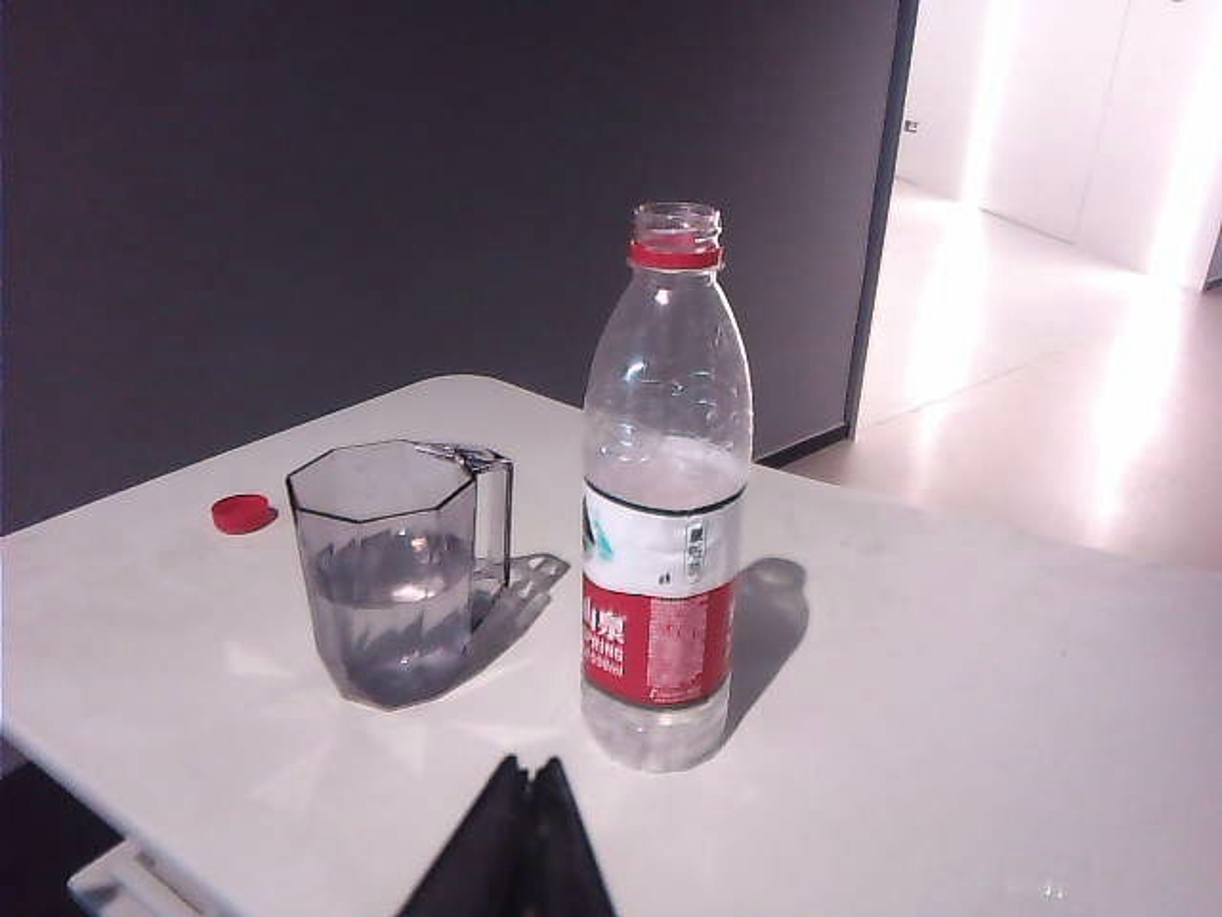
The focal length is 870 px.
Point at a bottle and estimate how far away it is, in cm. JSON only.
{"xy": [669, 392], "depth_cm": 30.0}
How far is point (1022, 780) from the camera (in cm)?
36.8
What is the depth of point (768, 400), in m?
2.378
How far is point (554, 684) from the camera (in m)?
0.416
